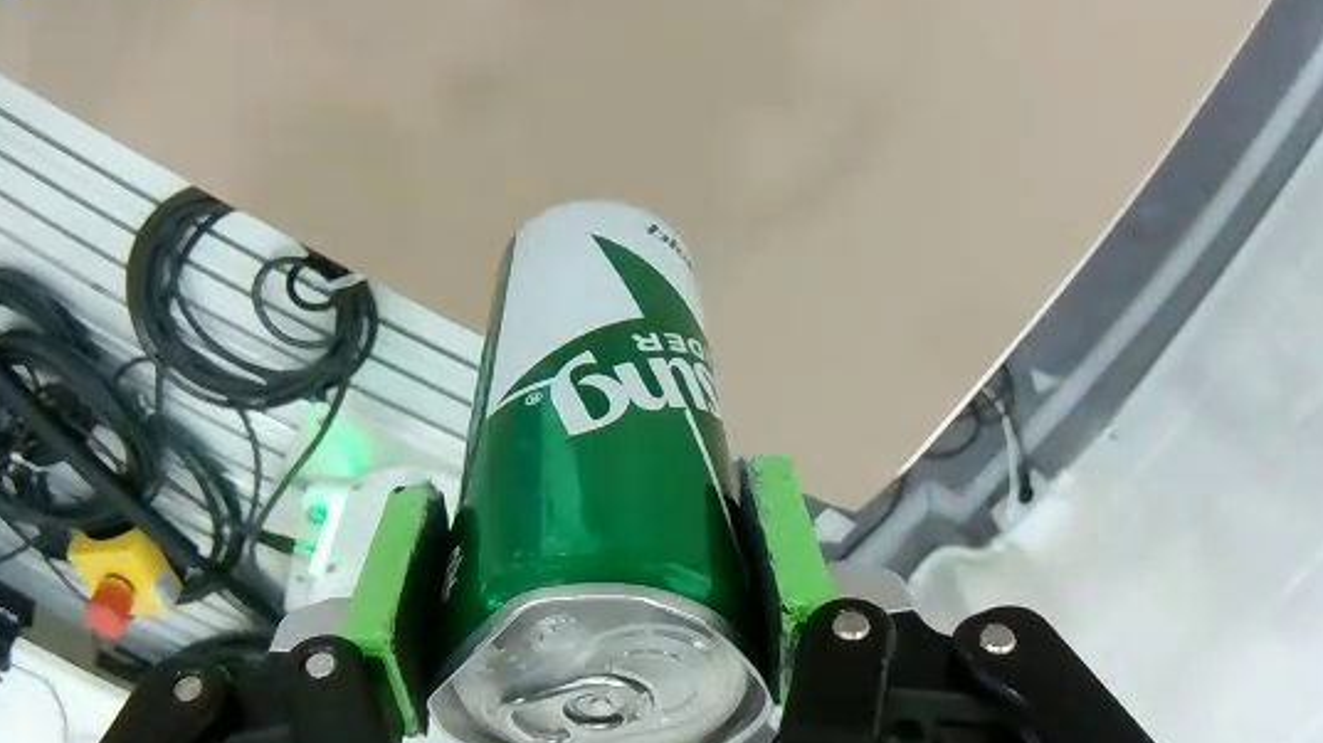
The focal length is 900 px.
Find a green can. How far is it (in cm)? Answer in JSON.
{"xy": [601, 670], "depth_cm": 11.4}
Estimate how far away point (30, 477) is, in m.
0.608
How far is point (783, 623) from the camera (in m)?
0.107
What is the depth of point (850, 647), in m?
0.095
